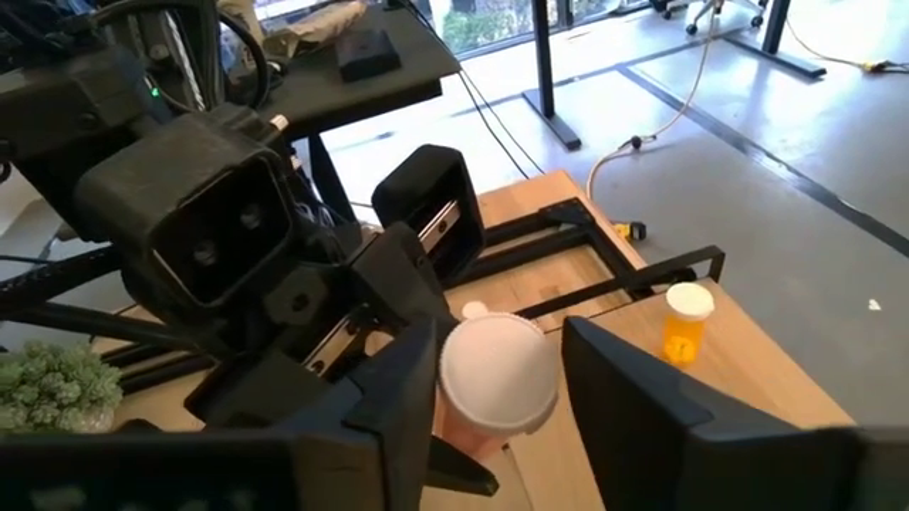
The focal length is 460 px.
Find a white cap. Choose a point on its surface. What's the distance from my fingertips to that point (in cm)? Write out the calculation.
Where the fingertips would meet: at (509, 334), depth ≈ 10.9 cm
White cap: at (689, 298), depth ≈ 27.9 cm
Ahead = object depth − fingertip depth = 27.9 − 10.9 = 17.0 cm
Right of the fingertips ≈ 12.7 cm
Down from the fingertips ≈ 0.8 cm
Straight-line distance = √(ahead² + right² + down²) = √(17.0² + 12.7² + 0.8²) = 21.2 cm
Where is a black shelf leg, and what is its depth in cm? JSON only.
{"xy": [541, 97], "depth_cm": 252.8}
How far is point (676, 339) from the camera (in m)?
0.298
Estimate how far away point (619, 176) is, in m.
2.085
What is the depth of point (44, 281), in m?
0.168
